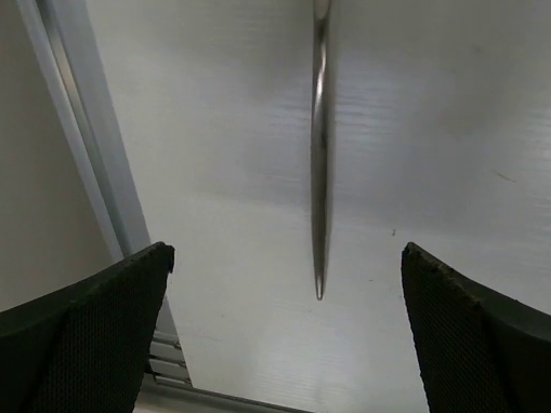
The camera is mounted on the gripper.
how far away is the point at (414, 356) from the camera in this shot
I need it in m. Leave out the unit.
0.264
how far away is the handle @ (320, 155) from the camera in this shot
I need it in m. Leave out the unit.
0.185
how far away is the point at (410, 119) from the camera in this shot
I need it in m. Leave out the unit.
0.165
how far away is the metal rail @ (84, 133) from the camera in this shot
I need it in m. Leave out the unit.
0.228
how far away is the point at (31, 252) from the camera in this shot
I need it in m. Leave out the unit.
0.267
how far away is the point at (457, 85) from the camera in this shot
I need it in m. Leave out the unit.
0.152
